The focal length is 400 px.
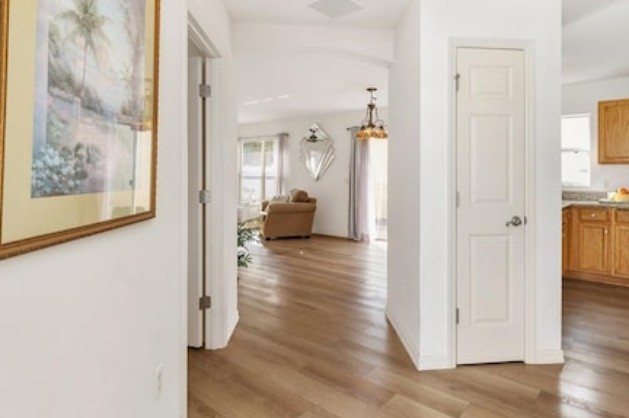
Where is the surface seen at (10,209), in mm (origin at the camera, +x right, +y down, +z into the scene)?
(-616, -5, 899)

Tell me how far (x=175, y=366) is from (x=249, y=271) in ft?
10.6

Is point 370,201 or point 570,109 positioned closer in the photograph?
point 570,109

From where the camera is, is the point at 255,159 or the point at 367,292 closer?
the point at 367,292

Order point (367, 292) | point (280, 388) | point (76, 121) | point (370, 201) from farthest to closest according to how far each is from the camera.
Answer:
point (370, 201) > point (367, 292) > point (280, 388) > point (76, 121)

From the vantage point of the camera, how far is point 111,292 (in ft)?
4.47

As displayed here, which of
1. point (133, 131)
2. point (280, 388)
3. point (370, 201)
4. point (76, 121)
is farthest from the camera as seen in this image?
point (370, 201)

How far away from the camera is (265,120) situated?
900 cm

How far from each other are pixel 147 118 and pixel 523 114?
7.25 feet

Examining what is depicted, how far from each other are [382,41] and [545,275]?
214 cm

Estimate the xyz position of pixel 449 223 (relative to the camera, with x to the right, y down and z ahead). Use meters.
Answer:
(0.88, 0.09, 2.55)

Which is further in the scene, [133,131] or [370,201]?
[370,201]

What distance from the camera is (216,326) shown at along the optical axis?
295 centimetres

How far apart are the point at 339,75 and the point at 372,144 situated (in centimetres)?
274

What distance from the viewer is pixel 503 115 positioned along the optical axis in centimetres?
250

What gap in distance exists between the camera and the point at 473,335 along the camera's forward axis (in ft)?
8.59

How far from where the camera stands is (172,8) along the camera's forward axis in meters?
1.78

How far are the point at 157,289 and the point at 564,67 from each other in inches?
176

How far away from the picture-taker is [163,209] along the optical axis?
179cm

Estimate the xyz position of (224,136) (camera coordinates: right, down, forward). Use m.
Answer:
(-0.62, -0.52, 2.89)

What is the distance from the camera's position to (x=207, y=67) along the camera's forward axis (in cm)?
281

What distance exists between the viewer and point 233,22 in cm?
310

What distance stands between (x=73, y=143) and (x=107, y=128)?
17 centimetres
